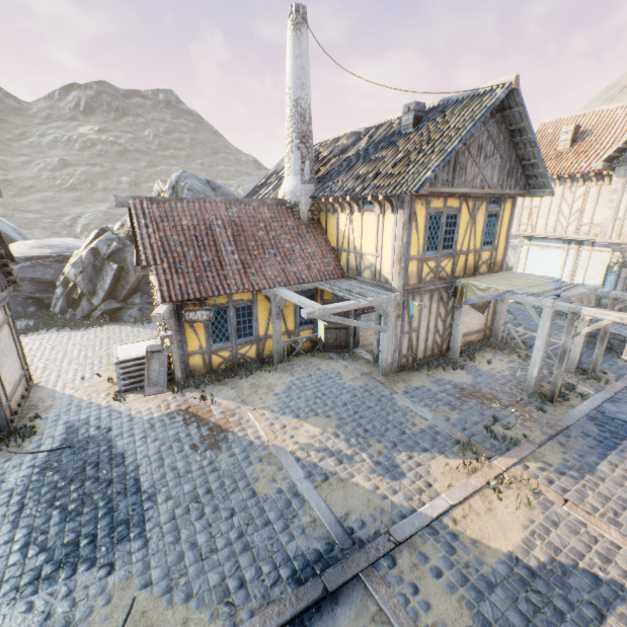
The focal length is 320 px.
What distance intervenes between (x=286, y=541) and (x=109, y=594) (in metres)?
2.71

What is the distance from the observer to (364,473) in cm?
706

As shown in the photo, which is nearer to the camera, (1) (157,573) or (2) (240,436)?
(1) (157,573)

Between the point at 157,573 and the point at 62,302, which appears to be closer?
the point at 157,573

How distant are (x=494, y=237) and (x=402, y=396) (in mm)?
7055

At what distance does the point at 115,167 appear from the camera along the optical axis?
67.3 metres

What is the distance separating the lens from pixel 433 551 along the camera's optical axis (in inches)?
216

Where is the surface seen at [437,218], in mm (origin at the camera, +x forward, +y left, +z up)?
(10295, -3901, 3007)

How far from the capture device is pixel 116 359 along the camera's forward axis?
34.5 feet

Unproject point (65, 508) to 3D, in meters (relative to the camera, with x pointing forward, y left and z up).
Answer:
(6.19, 4.79, -3.77)

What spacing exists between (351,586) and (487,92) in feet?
40.7

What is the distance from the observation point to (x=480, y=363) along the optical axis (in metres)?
12.1

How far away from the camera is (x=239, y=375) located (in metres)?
11.0

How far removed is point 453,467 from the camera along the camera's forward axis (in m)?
7.25

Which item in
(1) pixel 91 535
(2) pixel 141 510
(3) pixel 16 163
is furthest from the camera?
(3) pixel 16 163

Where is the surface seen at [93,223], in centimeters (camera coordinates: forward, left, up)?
(4507, 3089, 1265)

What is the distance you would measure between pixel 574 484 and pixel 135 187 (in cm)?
7300

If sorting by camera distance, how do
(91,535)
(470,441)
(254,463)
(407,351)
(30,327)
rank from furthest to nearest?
(30,327), (407,351), (470,441), (254,463), (91,535)

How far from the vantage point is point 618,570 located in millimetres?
5216

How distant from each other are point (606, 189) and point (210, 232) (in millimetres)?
17299

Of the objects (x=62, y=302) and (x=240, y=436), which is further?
(x=62, y=302)

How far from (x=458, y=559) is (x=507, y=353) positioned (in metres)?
9.33

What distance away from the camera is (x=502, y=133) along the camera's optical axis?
10.4m
